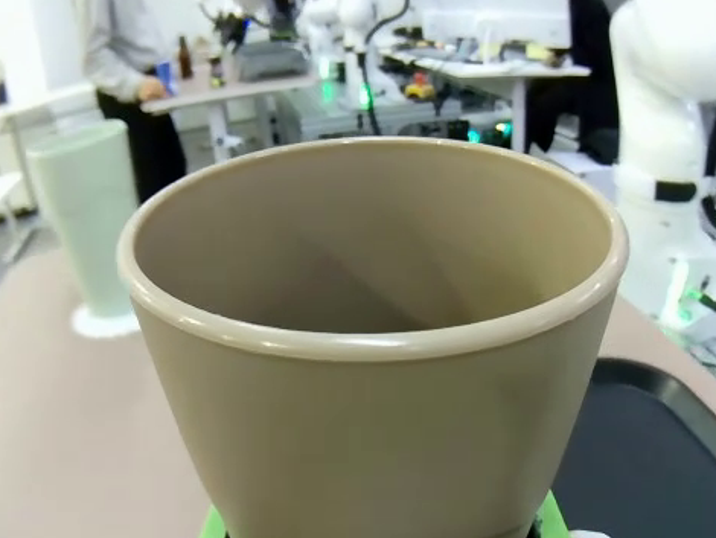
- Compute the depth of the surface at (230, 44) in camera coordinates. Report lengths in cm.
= 189.4
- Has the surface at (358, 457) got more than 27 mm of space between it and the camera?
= Yes
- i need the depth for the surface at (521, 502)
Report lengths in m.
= 0.079
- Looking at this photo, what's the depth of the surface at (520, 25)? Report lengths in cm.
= 187.0
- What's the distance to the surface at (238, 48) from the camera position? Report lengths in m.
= 1.899
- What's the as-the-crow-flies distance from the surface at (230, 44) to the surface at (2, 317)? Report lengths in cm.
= 165.6
